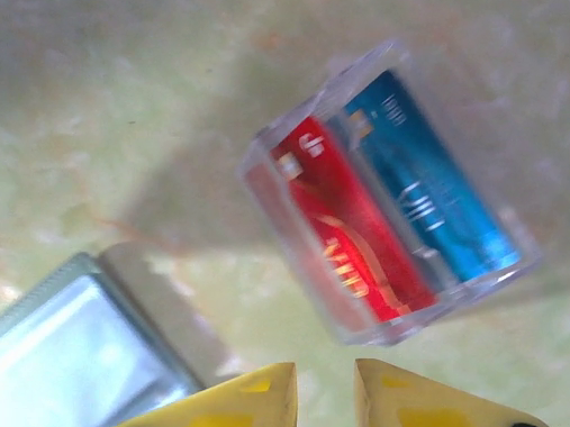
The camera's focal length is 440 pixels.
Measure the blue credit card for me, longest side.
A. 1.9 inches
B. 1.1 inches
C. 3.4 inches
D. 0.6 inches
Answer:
C
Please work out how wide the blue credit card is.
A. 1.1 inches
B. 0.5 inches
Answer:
A
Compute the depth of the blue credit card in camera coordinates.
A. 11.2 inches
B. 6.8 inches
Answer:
B
